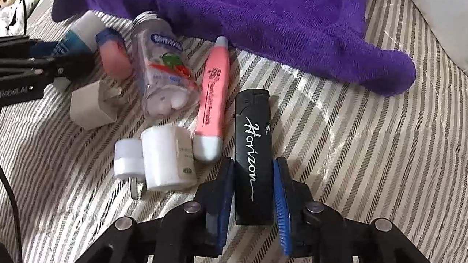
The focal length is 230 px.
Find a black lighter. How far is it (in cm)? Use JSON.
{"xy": [253, 152], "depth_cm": 12.0}
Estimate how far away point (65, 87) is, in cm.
15.6
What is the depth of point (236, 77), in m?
0.153
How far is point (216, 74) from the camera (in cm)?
14.2
